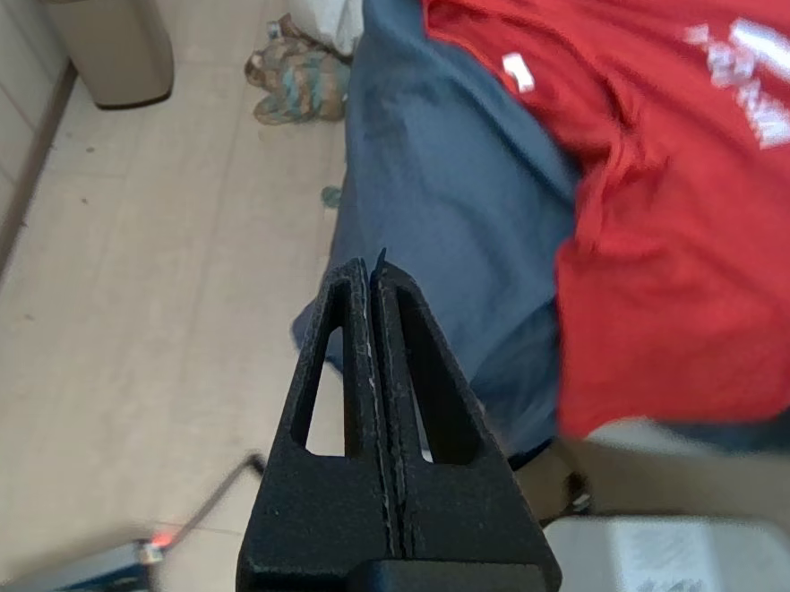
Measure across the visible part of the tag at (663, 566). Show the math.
Real span: about 10.9 cm
Edge pixels: (615, 566), (717, 566)
Span in the image = 717 - 615 = 102 px
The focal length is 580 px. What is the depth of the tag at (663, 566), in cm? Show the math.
Depth = focal length * real span / span in the image = 580 * 10.9 / 102 = 62.0 cm
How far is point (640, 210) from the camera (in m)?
0.380
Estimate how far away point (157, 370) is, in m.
1.054
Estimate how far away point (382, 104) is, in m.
0.452
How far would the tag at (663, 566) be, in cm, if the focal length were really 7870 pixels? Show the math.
Depth = focal length * real span / span in the image = 7870 * 10.9 / 102 = 841.0 cm
